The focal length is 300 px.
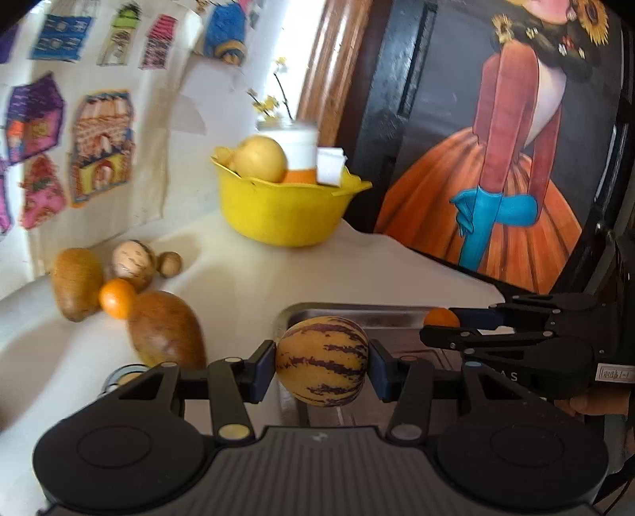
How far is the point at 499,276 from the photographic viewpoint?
714mm

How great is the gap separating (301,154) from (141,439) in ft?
1.102

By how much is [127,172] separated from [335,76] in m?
0.339

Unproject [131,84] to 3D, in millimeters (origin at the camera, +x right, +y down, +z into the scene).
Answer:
(-180, -181, 192)

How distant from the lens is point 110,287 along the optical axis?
0.195 m

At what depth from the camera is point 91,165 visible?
0.629ft

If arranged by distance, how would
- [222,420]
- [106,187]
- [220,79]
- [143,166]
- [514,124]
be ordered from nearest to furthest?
[222,420], [106,187], [143,166], [220,79], [514,124]

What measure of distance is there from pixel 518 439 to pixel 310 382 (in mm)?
89

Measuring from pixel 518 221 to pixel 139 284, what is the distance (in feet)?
2.644

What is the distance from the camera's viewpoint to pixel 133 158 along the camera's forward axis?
0.789 feet

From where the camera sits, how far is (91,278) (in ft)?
0.615

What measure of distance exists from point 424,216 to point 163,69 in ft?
2.096

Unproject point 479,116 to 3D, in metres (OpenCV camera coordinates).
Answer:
(0.372, -0.369, 0.541)

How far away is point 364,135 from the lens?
0.628 metres

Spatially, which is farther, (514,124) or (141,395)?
(514,124)

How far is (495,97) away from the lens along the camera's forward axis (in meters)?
0.507

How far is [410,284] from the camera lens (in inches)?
15.01

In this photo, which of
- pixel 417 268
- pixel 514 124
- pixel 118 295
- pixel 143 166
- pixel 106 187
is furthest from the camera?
pixel 514 124

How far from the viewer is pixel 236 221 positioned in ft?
1.160

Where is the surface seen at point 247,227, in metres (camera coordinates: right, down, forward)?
(-0.089, -0.058, 0.350)

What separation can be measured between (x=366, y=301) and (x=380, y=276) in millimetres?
67

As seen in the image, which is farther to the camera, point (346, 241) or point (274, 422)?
point (346, 241)

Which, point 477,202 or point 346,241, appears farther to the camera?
point 477,202
